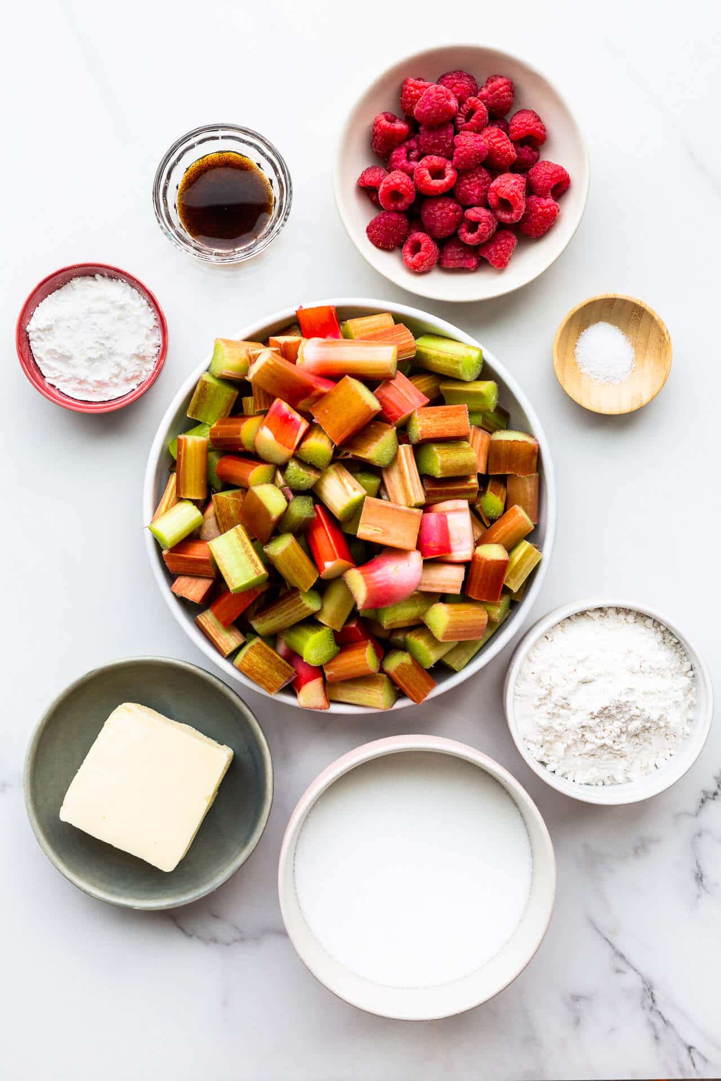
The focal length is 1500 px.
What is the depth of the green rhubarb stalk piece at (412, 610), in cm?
75.4
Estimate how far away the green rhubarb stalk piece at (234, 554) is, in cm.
74.5
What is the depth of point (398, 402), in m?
0.747
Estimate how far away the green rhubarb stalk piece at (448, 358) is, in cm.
75.5
